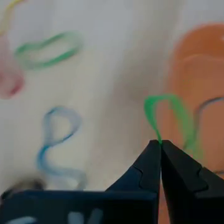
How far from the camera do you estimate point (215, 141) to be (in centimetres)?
23.8

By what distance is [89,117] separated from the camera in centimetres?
25.7

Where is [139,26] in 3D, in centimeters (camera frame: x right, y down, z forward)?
(3.3, -10.1, 23.6)

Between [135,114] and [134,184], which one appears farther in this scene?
[135,114]

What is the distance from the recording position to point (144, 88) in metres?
0.245

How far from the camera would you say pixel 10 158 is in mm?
277

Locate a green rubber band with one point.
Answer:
(167, 118)

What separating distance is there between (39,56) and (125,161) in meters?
0.168

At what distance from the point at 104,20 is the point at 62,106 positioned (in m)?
0.117

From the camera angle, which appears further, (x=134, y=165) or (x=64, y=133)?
(x=64, y=133)

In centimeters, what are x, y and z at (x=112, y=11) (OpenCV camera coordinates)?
(0.1, -11.8, 23.8)

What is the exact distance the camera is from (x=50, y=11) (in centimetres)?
24.7

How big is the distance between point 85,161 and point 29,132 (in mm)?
81

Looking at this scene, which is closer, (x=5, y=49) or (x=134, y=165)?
(x=134, y=165)

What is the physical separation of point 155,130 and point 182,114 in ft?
0.128

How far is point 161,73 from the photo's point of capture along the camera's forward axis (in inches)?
9.44

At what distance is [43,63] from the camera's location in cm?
25.5

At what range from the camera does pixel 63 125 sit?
0.263 meters
